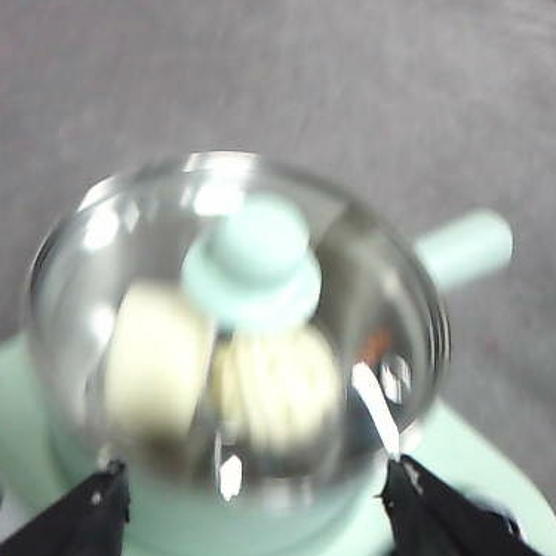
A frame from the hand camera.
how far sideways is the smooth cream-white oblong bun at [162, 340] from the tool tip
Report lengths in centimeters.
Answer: Around 3.9 centimeters to the left.
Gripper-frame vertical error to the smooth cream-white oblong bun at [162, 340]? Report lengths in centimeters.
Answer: It's 2.9 centimeters down in the gripper's frame.
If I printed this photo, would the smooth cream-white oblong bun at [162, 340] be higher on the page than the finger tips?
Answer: Yes.
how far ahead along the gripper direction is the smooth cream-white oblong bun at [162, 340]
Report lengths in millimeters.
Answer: About 131 millimeters along the axis.
